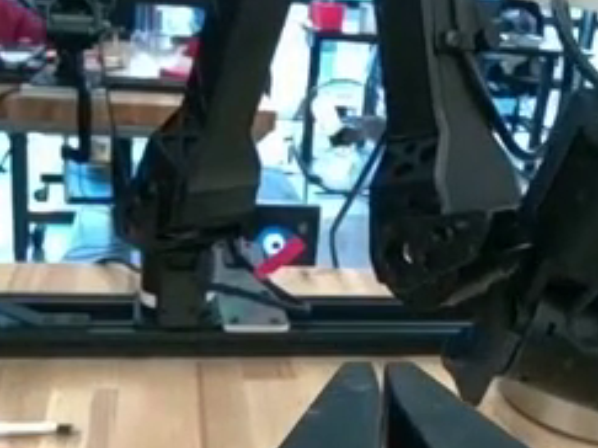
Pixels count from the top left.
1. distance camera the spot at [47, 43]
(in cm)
Estimated at 170.8 centimetres.
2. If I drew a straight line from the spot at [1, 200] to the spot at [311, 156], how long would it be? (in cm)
Somewhere around 155.3 centimetres.
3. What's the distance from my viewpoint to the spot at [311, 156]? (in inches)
151.7 inches or so.
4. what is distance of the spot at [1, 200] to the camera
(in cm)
I'd say 275.7 centimetres.
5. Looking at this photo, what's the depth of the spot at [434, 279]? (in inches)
It's roughly 14.4 inches from the lens.
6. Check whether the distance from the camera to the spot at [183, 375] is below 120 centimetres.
yep
